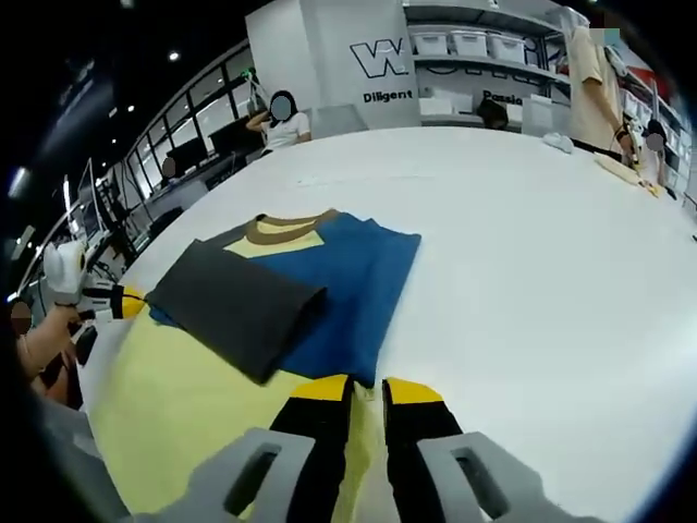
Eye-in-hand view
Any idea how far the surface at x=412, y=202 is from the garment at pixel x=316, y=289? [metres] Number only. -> 0.174
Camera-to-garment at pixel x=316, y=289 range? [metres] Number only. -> 0.179
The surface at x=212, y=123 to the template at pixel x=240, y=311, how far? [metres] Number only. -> 4.320
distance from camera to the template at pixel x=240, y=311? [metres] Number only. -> 0.181
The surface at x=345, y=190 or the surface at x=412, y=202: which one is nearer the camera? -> surface at x=412, y=202
